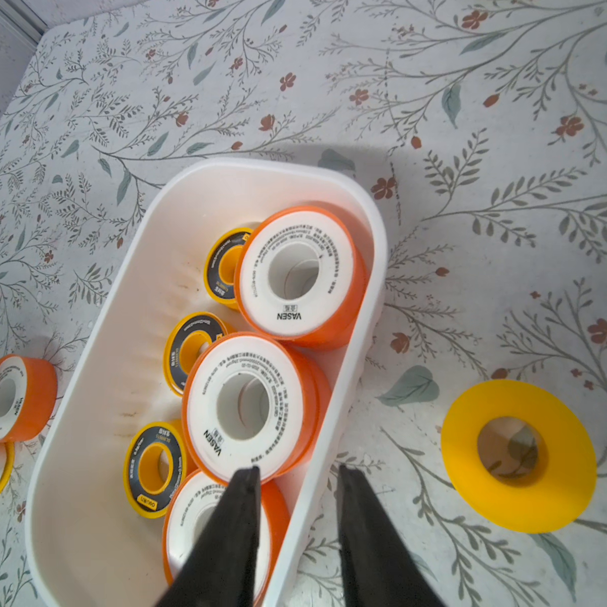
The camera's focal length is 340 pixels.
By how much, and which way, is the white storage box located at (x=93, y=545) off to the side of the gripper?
Left 12.3 cm.

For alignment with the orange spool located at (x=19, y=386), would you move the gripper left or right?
Left.

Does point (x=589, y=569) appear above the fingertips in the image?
No.

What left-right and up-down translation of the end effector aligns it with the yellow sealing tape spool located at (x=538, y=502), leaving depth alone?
Right 10.0 cm, down 4.7 cm.

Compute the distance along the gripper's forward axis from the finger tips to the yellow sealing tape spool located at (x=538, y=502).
About 2.9 cm.

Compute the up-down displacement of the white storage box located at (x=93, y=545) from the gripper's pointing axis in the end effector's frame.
Down 12.8 cm.

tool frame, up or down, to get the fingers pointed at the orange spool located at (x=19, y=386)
Down.

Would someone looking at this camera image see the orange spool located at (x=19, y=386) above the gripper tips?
Yes.

